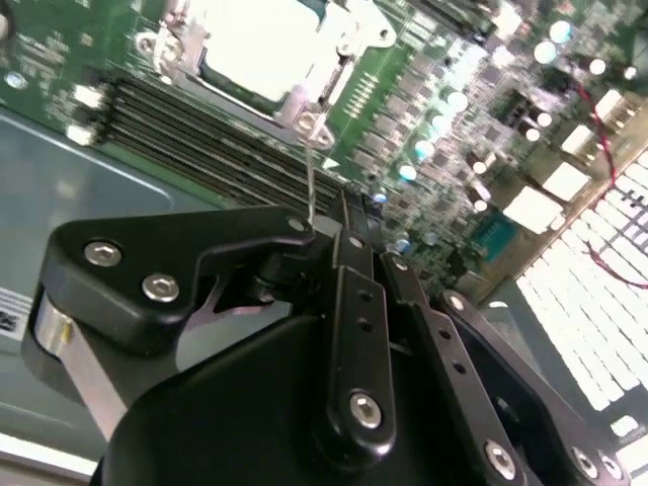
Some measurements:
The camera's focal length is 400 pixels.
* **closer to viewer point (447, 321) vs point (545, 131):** point (447, 321)
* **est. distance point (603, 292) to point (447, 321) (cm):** 10.0
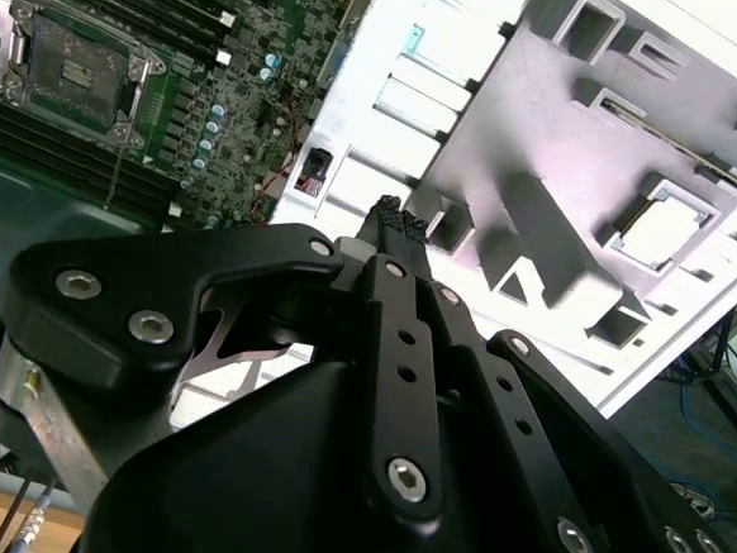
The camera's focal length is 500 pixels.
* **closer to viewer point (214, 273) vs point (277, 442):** point (277, 442)
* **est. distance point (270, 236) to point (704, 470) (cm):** 220.2
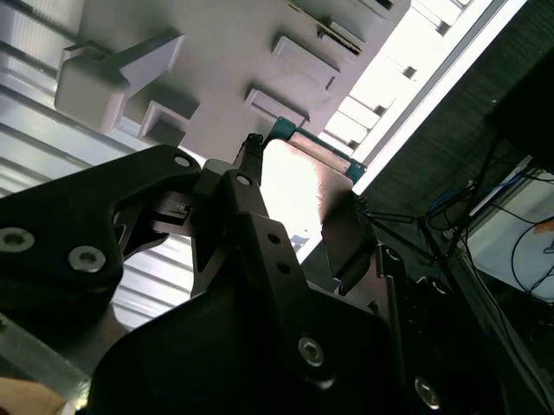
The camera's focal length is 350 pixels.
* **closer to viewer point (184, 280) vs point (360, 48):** point (360, 48)
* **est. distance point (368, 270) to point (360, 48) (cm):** 20.2
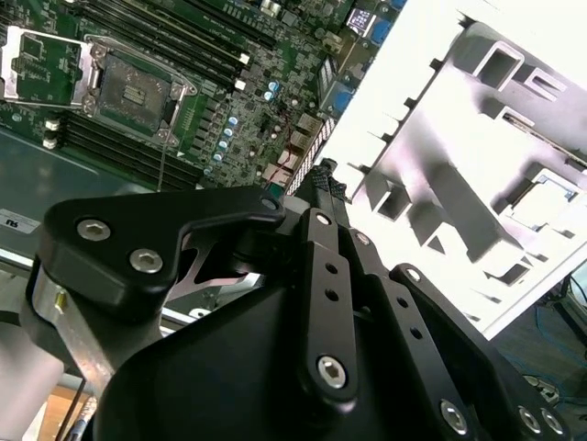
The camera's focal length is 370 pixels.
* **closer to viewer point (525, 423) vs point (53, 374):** point (525, 423)
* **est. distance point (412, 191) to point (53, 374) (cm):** 44.4
